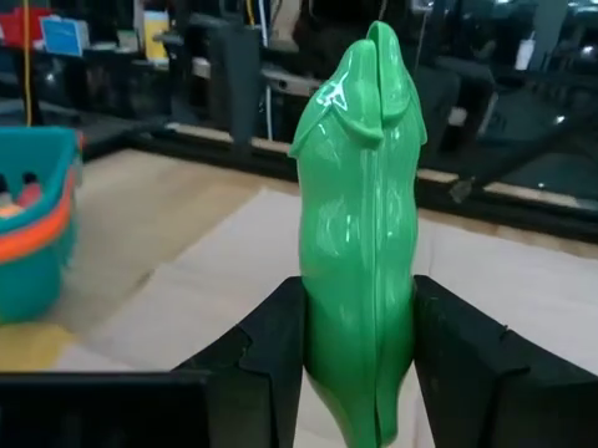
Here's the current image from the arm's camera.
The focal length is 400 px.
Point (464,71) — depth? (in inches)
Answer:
8.7 in
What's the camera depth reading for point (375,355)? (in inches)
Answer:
3.5 in
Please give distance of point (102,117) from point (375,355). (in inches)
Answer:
154.2 in
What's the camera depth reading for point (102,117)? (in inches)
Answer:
138.0 in
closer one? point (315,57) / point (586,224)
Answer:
point (315,57)
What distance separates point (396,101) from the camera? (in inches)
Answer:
3.5 in
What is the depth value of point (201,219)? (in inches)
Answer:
18.2 in
